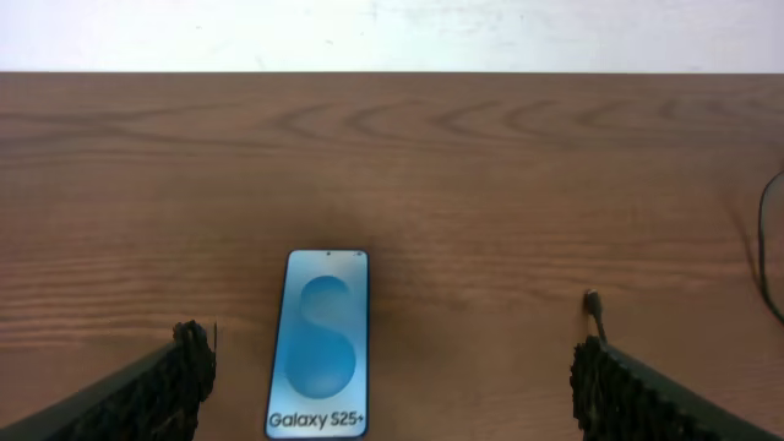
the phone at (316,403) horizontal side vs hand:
Left.
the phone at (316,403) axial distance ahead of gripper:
13.3 centimeters.
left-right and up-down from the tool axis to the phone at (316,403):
Left by 5.8 centimeters / down by 17.8 centimeters.
